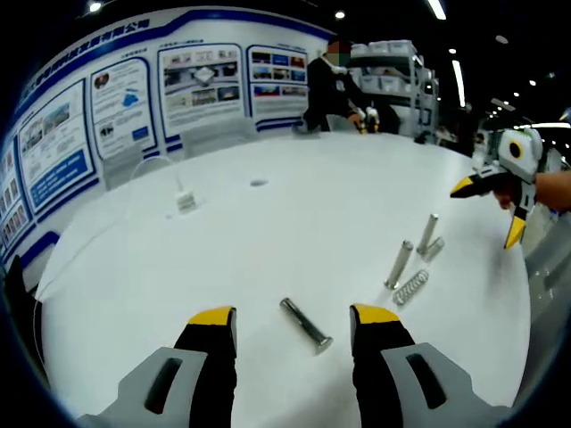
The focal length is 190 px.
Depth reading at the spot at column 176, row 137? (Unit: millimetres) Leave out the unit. 1539
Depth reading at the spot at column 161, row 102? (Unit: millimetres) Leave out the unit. 1264
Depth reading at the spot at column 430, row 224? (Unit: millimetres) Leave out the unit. 184
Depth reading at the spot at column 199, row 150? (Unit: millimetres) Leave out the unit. 838
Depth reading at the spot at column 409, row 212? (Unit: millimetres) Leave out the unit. 292
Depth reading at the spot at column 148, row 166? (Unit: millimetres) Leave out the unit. 1460
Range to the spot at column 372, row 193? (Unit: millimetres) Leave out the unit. 363
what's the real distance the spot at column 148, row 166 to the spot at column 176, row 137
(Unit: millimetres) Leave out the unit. 404
